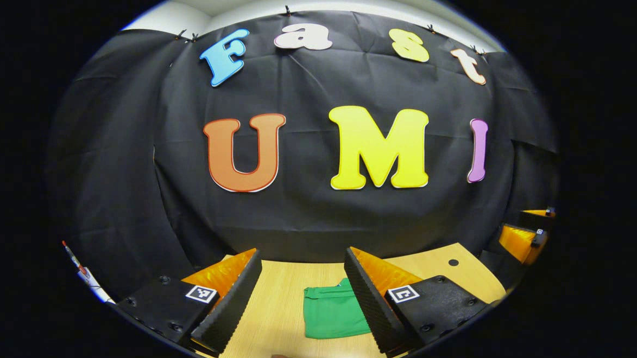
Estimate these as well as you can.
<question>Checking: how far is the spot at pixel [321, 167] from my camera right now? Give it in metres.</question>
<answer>0.534 meters.</answer>
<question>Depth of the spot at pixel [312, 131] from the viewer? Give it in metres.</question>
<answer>0.524 meters.</answer>
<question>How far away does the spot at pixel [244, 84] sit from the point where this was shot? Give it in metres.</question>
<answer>0.513 meters.</answer>
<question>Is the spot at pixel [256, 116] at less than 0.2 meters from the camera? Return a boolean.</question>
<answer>False</answer>
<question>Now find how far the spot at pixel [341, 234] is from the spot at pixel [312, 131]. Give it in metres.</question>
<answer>0.396 meters.</answer>
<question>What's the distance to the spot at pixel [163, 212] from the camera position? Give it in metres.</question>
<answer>0.498 meters.</answer>
